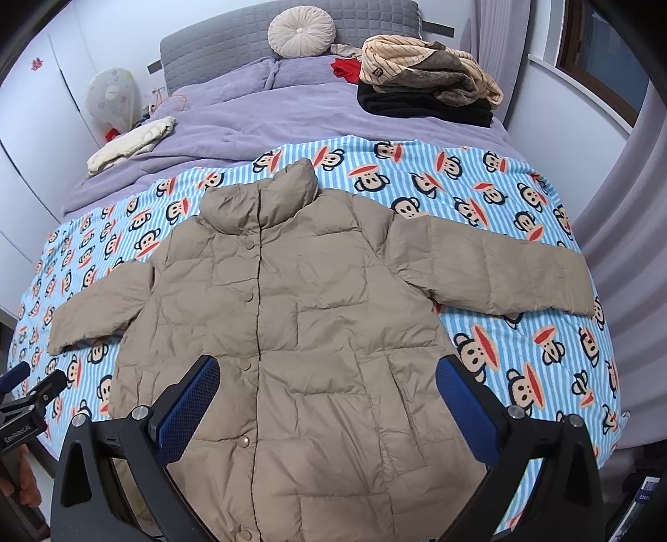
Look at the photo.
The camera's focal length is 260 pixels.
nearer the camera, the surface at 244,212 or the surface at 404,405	surface at 404,405
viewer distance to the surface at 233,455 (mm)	237
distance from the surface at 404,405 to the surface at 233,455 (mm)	211
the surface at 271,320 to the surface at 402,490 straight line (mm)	276
